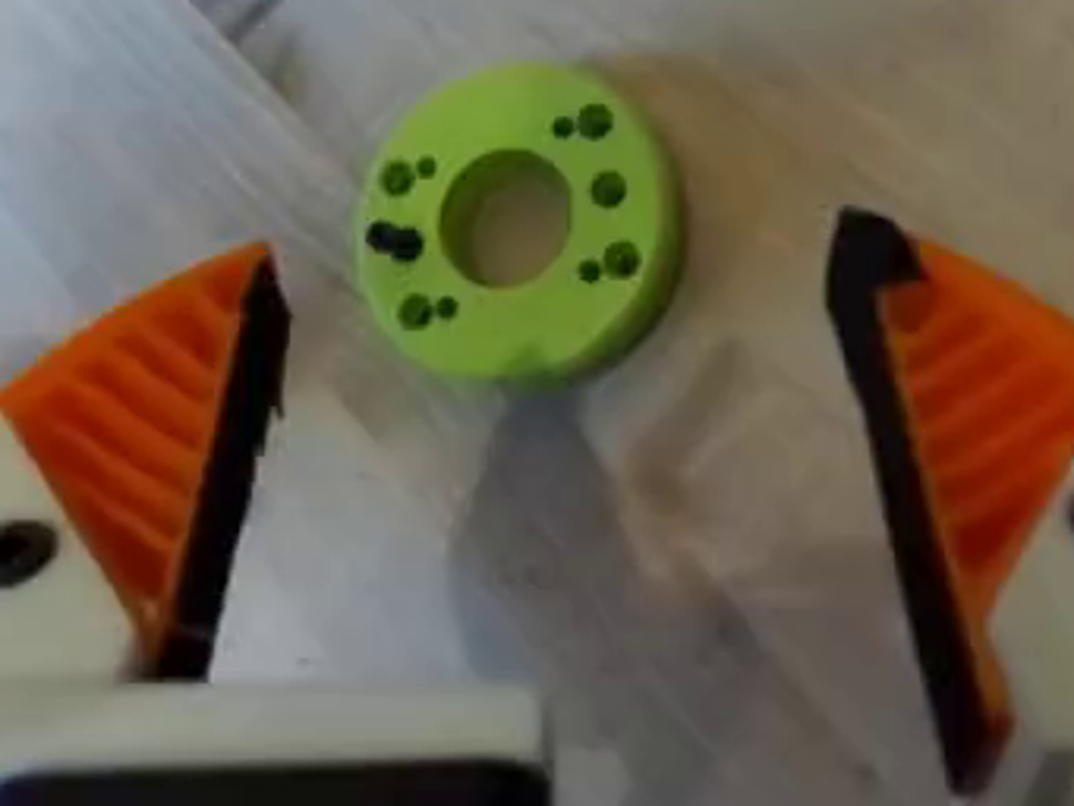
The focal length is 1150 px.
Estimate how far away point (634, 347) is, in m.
0.32
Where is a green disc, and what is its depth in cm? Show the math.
Position in the image: (527, 114)
Opposite edges: (357, 221), (678, 221)
Span in the image = 678 - 357 = 321 px
Real span ≈ 9.1 cm
Distance from the camera = focal length × real span / span in the image = 1150 × 9.1 / 321 = 32.6 cm
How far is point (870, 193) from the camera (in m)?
0.32
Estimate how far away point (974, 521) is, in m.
0.16
